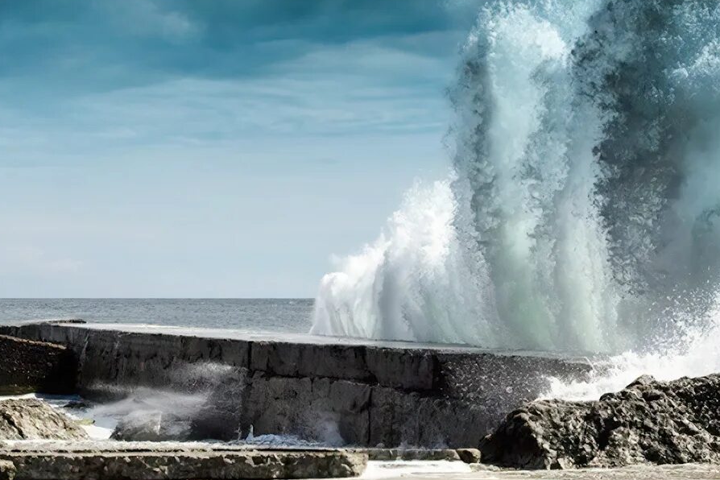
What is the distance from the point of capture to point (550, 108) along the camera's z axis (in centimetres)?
1604

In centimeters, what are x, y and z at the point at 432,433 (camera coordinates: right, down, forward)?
(51, 137, 868)

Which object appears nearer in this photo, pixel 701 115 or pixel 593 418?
pixel 593 418

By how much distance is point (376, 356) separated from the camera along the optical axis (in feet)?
30.9

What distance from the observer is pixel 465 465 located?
6830 mm

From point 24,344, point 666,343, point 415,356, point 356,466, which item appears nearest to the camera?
point 356,466

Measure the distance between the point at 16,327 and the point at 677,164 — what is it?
11935 millimetres

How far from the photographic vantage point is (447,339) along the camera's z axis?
16.8 metres

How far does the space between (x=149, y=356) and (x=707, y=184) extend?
637 cm

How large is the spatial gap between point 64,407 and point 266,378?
4704 mm

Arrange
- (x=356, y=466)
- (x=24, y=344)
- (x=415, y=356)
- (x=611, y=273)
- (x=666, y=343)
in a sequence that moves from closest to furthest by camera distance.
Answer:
(x=356, y=466) → (x=415, y=356) → (x=666, y=343) → (x=611, y=273) → (x=24, y=344)

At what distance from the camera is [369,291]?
68.3 feet

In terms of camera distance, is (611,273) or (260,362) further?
(611,273)

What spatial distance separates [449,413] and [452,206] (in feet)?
37.9

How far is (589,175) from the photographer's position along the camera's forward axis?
14401mm

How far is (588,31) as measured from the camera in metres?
14.7

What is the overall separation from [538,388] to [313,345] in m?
2.49

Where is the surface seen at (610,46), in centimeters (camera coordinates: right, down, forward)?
(292, -226, 1418)

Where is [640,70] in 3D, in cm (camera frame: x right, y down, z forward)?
(315, -191, 1363)

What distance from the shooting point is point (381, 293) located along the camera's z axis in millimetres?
19316

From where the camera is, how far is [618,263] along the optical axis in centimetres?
1353

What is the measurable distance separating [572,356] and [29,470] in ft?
14.3

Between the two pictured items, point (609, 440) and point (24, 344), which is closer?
point (609, 440)
